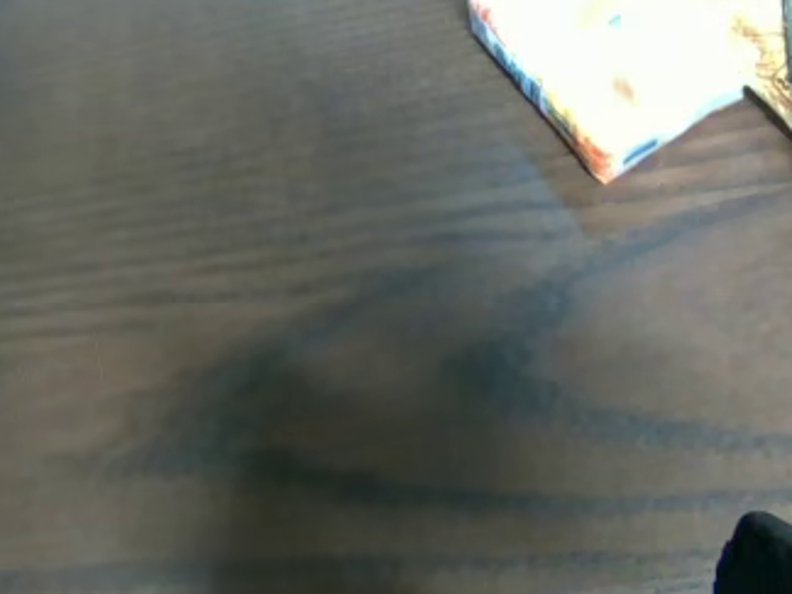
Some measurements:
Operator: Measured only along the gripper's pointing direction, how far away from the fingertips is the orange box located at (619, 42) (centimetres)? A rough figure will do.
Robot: It's 17 centimeters.
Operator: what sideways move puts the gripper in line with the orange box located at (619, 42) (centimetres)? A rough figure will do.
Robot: It comes to 8 centimeters to the right.
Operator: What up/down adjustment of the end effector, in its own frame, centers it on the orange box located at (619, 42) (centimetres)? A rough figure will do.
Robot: That's 3 centimeters up, gripper frame.
